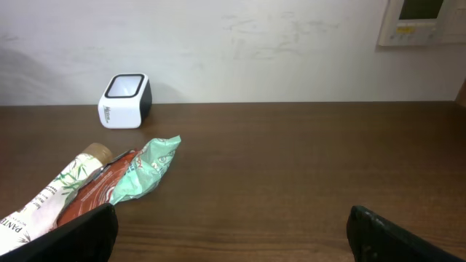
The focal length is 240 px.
If a hook dragged the white barcode scanner horizontally until it lined up with the picture's centre, would it move right or left?
Answer: right
Suppose a laser rangefinder on the camera measures both. Which reflection returns later, the white barcode scanner or the teal packet @ column 149, row 164?
Answer: the white barcode scanner
In pixel coordinates with the origin at the top-left and y increasing downward, which has the larger y value: the white barcode scanner or the teal packet @ column 149, row 164?
Answer: the teal packet
A time-of-flight sensor at the camera times light round trips. Which gives the shorter round trip: the teal packet @ column 149, row 164 or the white barcode scanner?
Answer: the teal packet
To find the teal packet @ column 149, row 164 in a copy of this photo rotated 180 degrees, should you look on the right or left?
Answer: right
